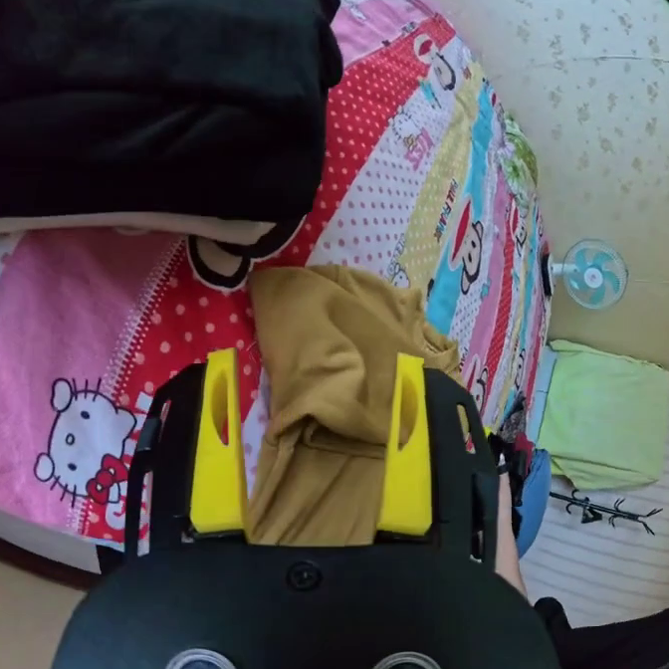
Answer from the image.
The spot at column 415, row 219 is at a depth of 37.3 cm.
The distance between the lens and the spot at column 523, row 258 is 86.6 cm.
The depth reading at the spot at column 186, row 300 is 18.2 cm.
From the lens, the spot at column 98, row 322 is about 14.0 cm away.
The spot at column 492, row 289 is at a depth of 61.9 cm.
